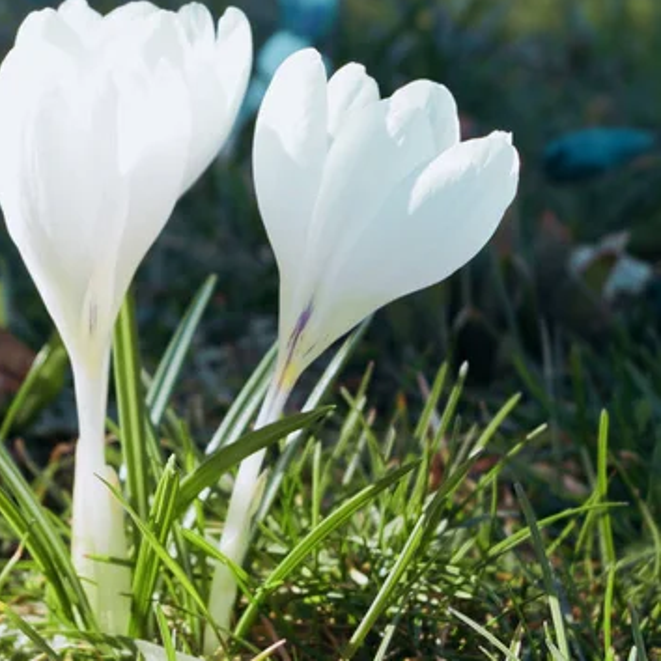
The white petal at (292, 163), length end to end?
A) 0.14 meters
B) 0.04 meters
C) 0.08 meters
B) 0.04 meters
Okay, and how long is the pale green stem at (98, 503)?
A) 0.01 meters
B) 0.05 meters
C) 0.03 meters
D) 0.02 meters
B) 0.05 meters
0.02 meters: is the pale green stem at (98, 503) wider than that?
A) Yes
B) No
B) No
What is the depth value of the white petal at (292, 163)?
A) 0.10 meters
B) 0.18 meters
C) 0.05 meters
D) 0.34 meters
D) 0.34 meters
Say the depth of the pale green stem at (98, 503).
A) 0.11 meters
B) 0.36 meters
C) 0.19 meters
B) 0.36 meters
